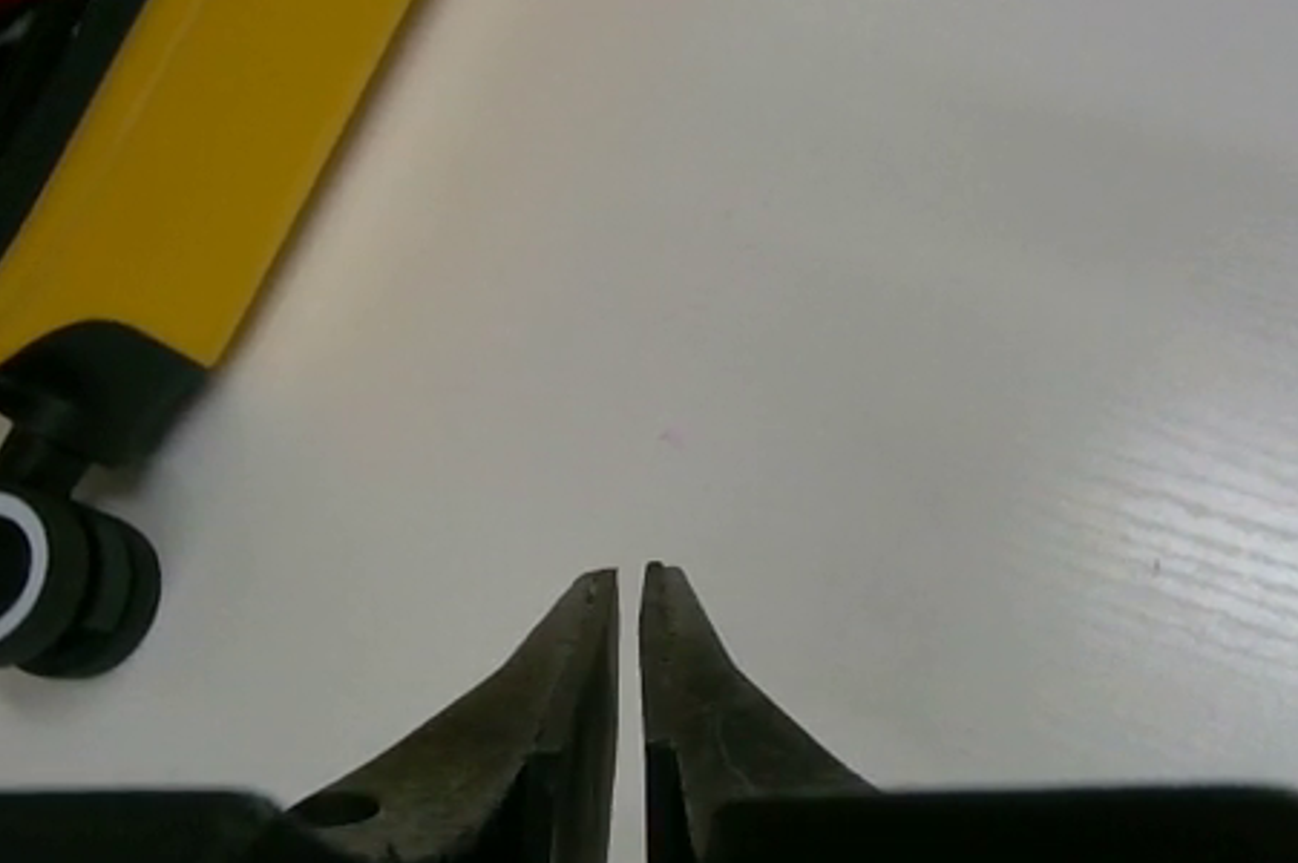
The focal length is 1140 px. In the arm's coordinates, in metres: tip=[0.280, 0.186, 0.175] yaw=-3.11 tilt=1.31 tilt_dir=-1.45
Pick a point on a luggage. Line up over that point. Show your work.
Luggage: pixel (248, 67)
Spot straight below the gripper: (845, 760)
Error right in the image ≈ -0.145 m
Error up in the image ≈ 0.193 m
Image right, in the arm's axes = (cos(yaw), sin(yaw)) = (cos(-3.11), sin(-3.11)) = (-1.000, -0.032)
Image up, in the arm's axes = (-sin(yaw), cos(yaw)) = (0.032, -1.000)
Move = error right × image right + error up × image up = -0.145 × (-1.000, -0.032) + 0.193 × (0.032, -1.000) = (0.151, -0.188) m
Goal = tip + move = (0.280, 0.186) + (0.151, -0.188) = (0.431, -0.002) m
Length of the move = √(0.151² + (-0.188)²) = 0.241 m
Lined up before moving (within 0.02 m)? 0.241 ≥ 0.02, so no
